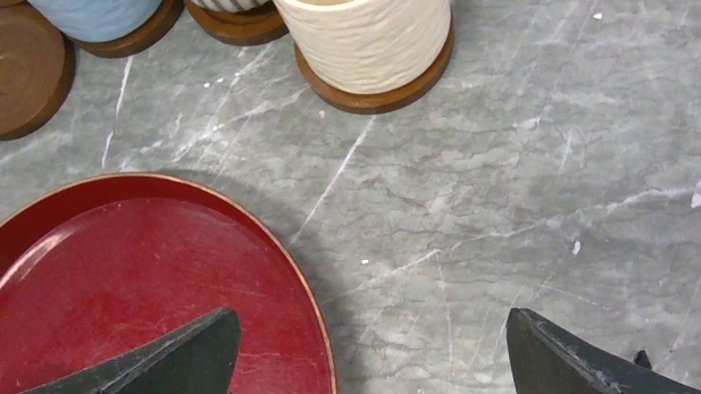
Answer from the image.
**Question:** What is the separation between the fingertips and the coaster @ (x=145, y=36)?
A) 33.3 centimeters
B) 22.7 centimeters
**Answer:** A) 33.3 centimeters

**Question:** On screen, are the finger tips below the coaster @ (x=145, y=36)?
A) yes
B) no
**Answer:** A) yes

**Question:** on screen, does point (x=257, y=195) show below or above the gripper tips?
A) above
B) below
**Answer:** A) above

